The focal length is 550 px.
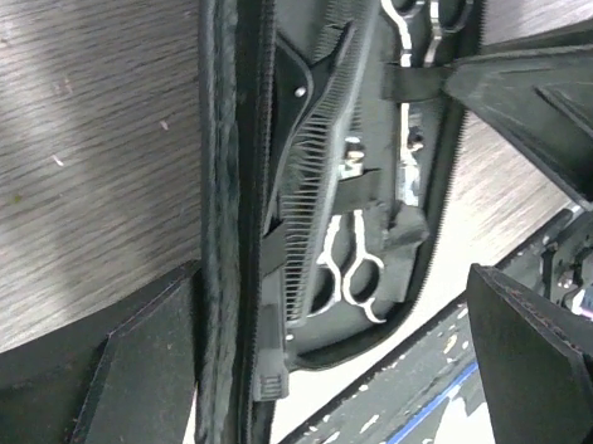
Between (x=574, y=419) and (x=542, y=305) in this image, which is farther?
(x=542, y=305)

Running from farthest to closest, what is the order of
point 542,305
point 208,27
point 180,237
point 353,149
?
1. point 353,149
2. point 180,237
3. point 208,27
4. point 542,305

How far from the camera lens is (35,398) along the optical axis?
6.9 cm

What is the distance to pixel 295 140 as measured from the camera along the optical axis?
202 millimetres

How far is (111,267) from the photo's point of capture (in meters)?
0.192

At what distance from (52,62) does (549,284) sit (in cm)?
37.1

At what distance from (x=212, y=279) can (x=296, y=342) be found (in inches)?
4.92

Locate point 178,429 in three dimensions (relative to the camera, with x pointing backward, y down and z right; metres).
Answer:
(-0.123, 0.045, -0.026)

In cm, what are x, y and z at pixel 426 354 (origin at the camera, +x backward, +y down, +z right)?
(-33.4, 8.2, 8.1)

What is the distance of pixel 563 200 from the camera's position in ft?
1.267

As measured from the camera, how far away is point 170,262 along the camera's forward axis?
0.673 ft

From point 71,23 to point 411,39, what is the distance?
134 mm

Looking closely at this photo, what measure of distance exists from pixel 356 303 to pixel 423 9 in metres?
0.139

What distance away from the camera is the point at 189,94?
0.187 meters

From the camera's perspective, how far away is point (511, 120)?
21.6 centimetres

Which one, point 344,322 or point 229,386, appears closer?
point 229,386

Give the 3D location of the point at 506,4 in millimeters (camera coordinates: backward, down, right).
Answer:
(-273, -115, 111)

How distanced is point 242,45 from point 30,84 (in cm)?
6.7

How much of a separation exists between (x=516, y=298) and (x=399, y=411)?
0.255 metres

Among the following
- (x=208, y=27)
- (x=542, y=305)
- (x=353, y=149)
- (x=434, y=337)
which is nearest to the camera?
(x=542, y=305)

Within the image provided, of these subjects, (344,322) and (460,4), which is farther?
(344,322)

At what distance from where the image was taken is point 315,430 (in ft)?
0.959

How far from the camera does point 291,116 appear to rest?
0.195 metres
